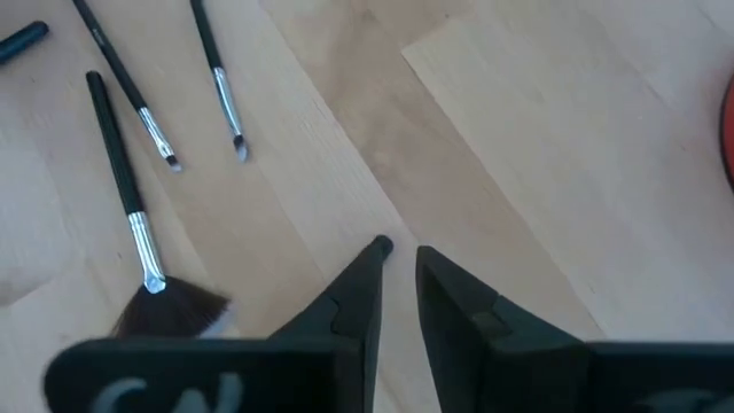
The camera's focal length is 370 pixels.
Q: Report the point-to-point distance between point (32, 59) and point (484, 55). Report lengths in meters. Digits only.
A: 0.248
Q: Report the point-to-point distance between point (508, 288) and point (639, 135). Report lengths in meters. Digits only.
A: 0.100
Q: Report the point-to-point distance between point (690, 98) and point (560, 32). Report lengths in meters. Digits only.
A: 0.071
Q: i need the depth for point (560, 32)
Report lengths in meters. Digits only.
A: 0.194
Q: Point (32, 59) closer than 0.5m to the lens? Write 1 for yes and 0 for no.
A: 1
Q: Where along the depth axis is point (639, 135), counting from the camera? Report lengths in meters. Digits only.
A: 0.181
Q: If I'm looking through this camera, how far away is point (637, 186)? Report lengths in meters. Digits only.
A: 0.176
